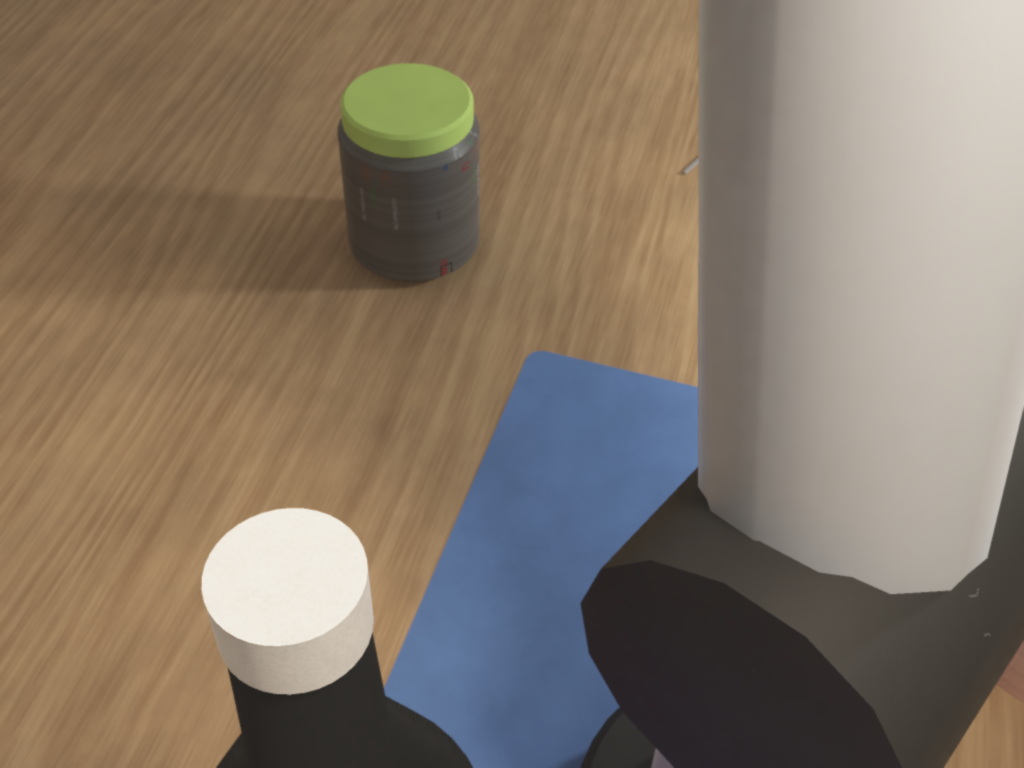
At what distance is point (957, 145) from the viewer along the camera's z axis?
0.698ft

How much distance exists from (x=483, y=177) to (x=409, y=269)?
116 millimetres

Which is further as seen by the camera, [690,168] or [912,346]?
[690,168]

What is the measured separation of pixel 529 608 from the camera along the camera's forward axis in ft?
1.869

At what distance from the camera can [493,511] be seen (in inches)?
23.94

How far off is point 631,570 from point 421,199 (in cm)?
39.7

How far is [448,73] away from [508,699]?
0.350 meters

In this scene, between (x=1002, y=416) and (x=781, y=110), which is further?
(x=1002, y=416)

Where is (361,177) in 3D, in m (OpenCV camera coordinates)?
(-0.083, -0.114, 0.671)

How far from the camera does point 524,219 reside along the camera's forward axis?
2.510ft

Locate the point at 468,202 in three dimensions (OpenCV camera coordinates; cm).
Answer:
(-2.5, -10.4, 69.7)

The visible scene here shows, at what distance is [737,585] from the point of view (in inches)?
11.38

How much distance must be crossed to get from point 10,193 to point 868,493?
65.7cm

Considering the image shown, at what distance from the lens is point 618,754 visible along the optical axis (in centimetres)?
48.3

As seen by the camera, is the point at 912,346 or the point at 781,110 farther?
the point at 912,346

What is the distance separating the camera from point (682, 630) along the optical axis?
314mm

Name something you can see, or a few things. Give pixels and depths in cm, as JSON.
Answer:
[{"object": "jar", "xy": [410, 171], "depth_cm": 65.8}]

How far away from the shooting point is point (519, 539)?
23.49 inches
